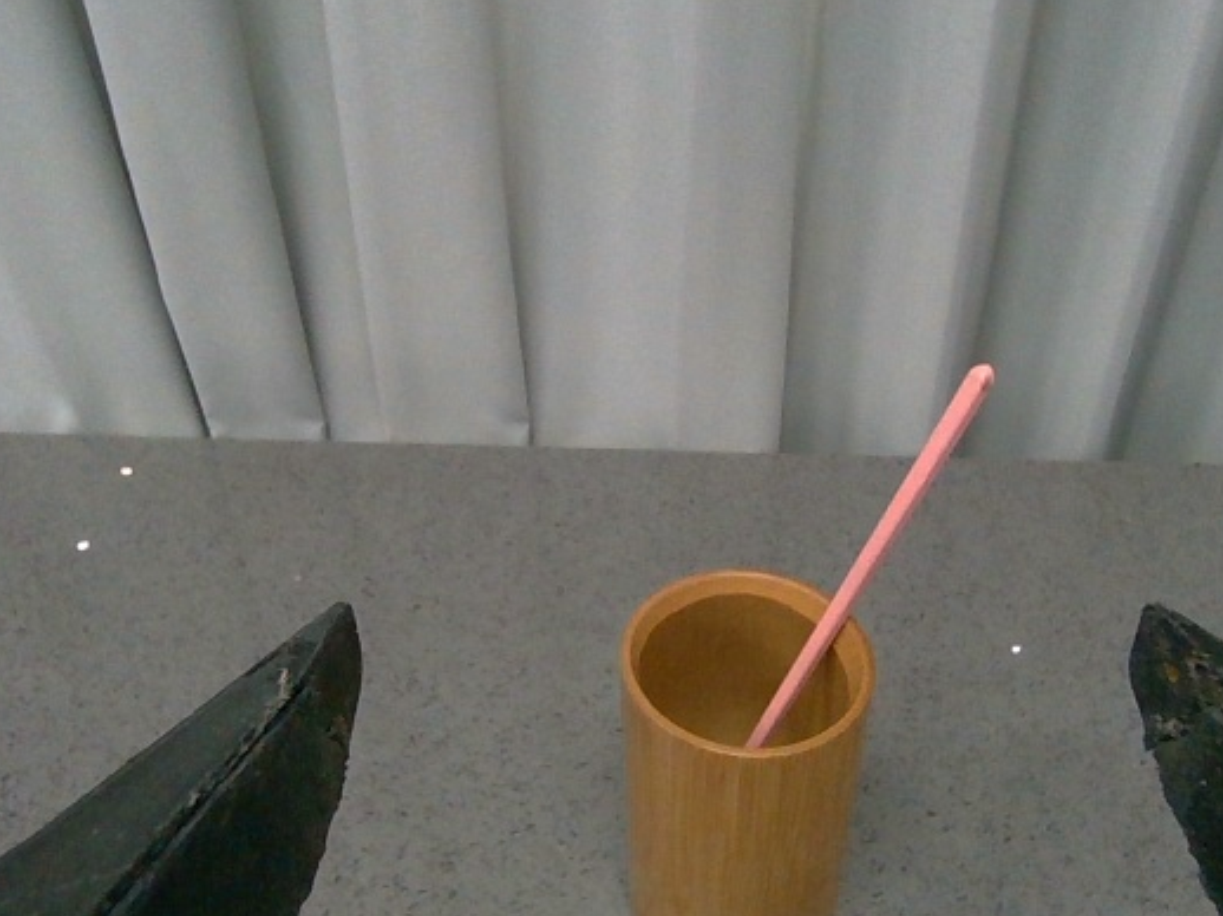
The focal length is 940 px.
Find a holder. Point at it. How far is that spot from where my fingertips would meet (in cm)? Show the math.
Where the fingertips would meet: pixel (724, 628), depth ~ 10.0 cm
Holder: pixel (742, 782), depth ~ 28.1 cm
Forward = object depth - fingertip depth = 28.1 - 10.0 = 18.1 cm
Right of the fingertips ~ 2.0 cm
Down from the fingertips ~ 8.7 cm
Straight-line distance = sqrt(forward**2 + right**2 + down**2) = sqrt(18.1**2 + 2.0**2 + 8.7**2) = 20.2 cm
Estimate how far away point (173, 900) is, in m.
0.068
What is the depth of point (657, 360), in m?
0.611
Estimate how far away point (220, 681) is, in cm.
46.1
